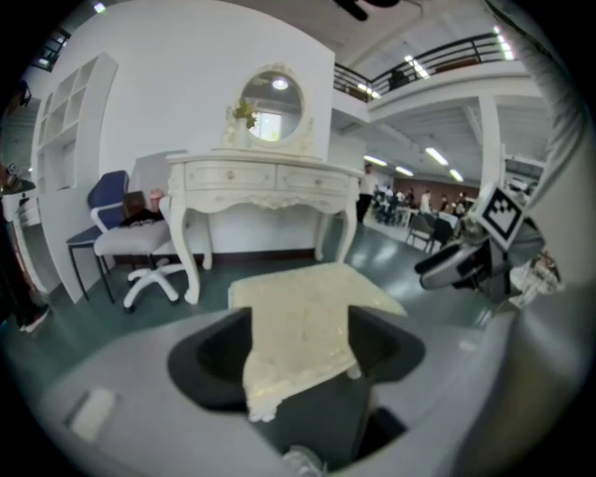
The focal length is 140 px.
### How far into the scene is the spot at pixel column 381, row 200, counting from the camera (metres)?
Close to 5.19 m.

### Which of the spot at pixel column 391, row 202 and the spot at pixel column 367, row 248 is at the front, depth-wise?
The spot at pixel column 367, row 248 is closer to the camera.

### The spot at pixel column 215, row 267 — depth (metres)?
Close to 1.00 m.

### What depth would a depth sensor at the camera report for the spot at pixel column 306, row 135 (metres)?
Approximately 0.89 m.

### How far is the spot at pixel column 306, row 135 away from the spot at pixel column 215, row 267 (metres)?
About 1.22 m.

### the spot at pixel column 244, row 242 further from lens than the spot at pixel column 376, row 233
No

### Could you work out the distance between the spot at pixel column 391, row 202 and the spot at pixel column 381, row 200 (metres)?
Roughly 0.50 m.

